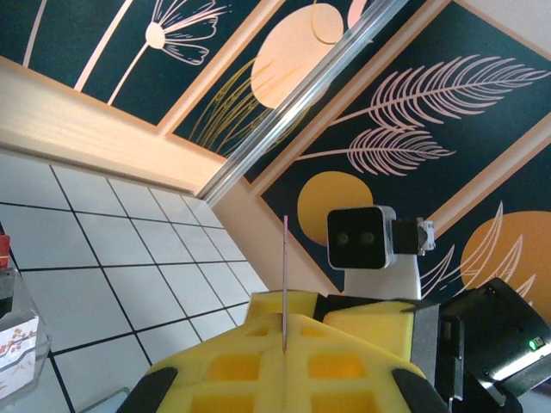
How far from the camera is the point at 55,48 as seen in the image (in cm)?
44.4

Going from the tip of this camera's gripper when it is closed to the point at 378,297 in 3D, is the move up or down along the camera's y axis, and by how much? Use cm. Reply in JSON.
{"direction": "down", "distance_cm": 2.4}

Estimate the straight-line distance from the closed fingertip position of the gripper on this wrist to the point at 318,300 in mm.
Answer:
118

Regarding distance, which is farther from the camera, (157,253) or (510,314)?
(157,253)

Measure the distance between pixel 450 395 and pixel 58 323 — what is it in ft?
1.165

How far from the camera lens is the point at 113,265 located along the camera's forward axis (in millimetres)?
462

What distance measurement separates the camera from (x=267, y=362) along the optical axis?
0.066 meters

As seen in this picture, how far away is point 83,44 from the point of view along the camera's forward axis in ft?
1.510

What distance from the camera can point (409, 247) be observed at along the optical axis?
0.216m

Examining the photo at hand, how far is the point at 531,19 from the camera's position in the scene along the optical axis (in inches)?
26.07

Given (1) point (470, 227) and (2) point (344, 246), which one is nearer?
(2) point (344, 246)

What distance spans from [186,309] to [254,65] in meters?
0.486

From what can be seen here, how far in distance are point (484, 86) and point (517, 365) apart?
639 mm

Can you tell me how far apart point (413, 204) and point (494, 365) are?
0.522m

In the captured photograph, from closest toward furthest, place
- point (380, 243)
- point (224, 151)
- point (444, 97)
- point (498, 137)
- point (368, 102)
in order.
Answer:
point (380, 243), point (498, 137), point (444, 97), point (368, 102), point (224, 151)

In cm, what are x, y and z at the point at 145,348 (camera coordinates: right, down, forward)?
(-15.2, 16.6, 40.2)

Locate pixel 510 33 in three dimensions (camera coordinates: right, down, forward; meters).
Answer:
(0.473, -0.351, 0.675)

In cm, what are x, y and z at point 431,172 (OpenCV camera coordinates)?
(33.1, -7.5, 71.0)

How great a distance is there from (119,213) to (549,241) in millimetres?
757

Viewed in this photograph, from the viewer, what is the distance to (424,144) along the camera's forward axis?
0.722 meters

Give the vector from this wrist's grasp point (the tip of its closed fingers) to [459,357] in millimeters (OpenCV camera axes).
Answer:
(97, 45, 85)

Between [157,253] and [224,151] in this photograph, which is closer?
[157,253]

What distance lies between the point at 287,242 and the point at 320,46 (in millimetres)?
460

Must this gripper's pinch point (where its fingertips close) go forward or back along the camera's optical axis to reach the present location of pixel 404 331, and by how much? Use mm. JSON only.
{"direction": "forward", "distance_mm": 44}

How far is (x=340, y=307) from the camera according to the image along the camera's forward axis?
0.211 metres

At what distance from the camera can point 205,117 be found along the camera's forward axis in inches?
28.08

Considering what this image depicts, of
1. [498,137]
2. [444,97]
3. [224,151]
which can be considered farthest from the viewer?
[224,151]
